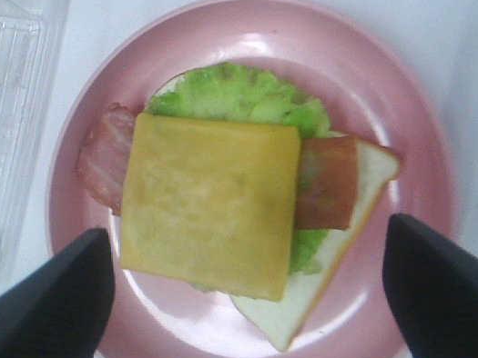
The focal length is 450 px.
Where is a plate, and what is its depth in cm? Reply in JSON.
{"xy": [167, 325], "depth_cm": 25.3}
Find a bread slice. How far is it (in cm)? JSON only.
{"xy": [280, 318], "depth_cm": 22.2}
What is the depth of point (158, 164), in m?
0.227
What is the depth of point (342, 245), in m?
0.218
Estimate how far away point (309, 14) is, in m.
0.223
